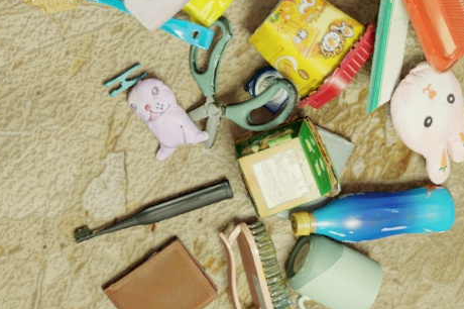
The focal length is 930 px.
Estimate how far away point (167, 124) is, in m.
1.150
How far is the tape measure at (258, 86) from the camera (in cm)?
119.2
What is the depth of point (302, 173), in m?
1.199
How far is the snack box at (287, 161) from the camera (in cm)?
114.4
